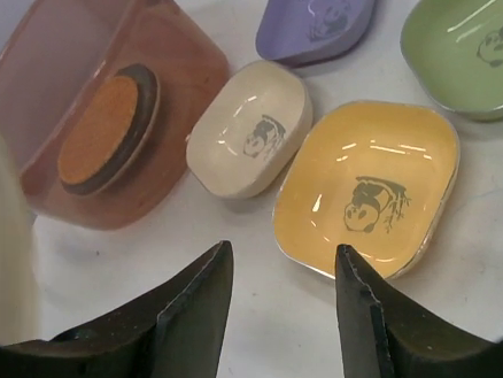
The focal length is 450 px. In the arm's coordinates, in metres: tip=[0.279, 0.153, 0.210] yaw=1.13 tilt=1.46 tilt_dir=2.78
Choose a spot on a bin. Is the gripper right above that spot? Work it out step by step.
Bin: pixel (107, 60)
Where the gripper would land: (467, 361)
Gap right in the picture ≈ -0.231 m
Gap up in the picture ≈ 0.268 m
Picture right, in the arm's axes = (cos(yaw), sin(yaw)) = (cos(1.13), sin(1.13)) = (0.427, 0.904)
Picture up, in the arm's axes = (-sin(yaw), cos(yaw)) = (-0.904, 0.427)
Move = gap right × picture right + gap up × picture up = -0.231 × (0.427, 0.904) + 0.268 × (-0.904, 0.427) = (-0.341, -0.094) m
New position = tip + move = (0.279, 0.153) + (-0.341, -0.094) = (-0.062, 0.059) m
Length of the move = √((-0.341)² + (-0.094)²) = 0.354 m
Lined up (within 0.02 m)? 0.354 ≥ 0.02, so no
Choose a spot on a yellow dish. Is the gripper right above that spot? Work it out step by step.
Yellow dish: pixel (369, 189)
Where the gripper would land: (467, 361)
Gap right in the picture ≈ -0.053 m
Gap up in the picture ≈ 0.144 m
Picture right, in the arm's axes = (cos(yaw), sin(yaw)) = (cos(1.13), sin(1.13)) = (0.427, 0.904)
Picture up, in the arm's axes = (-sin(yaw), cos(yaw)) = (-0.904, 0.427)
Move = gap right × picture right + gap up × picture up = -0.053 × (0.427, 0.904) + 0.144 × (-0.904, 0.427) = (-0.153, 0.014) m
New position = tip + move = (0.279, 0.153) + (-0.153, 0.014) = (0.126, 0.167) m
Length of the move = √((-0.153)² + 0.014²) = 0.154 m
Lined up (within 0.02 m)? 0.154 ≥ 0.02, so no
